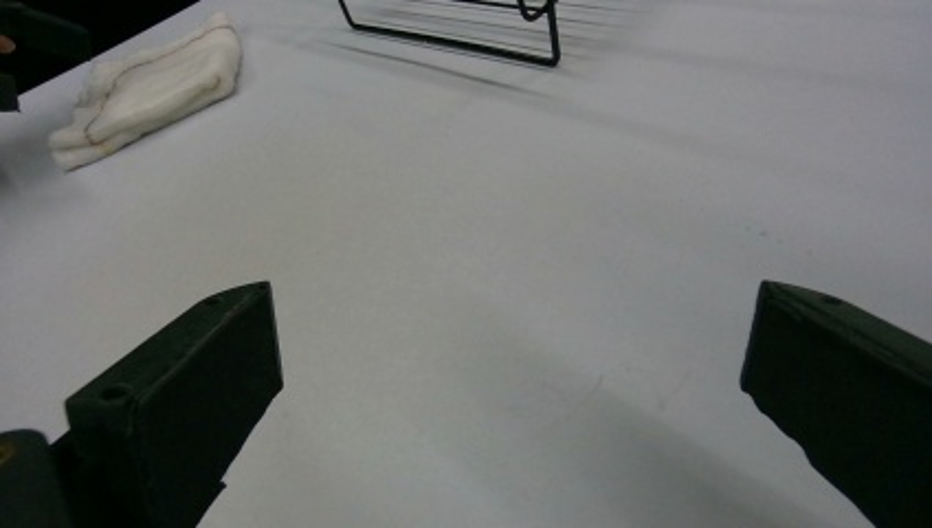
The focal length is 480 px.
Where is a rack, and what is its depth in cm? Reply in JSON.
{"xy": [460, 27], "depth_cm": 33.2}
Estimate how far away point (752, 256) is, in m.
0.161
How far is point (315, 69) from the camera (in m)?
0.347
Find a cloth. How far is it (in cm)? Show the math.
Pixel: (148, 89)
Endpoints: (48, 137), (240, 43)
Span in the image = sqrt((240 - 48)^2 + (137 - 43)^2) = 214 px
Actual span: about 15.7 cm
Depth = focal length * actual span / span in the image = 480 * 15.7 / 214 = 35.2 cm
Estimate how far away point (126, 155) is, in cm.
33.4
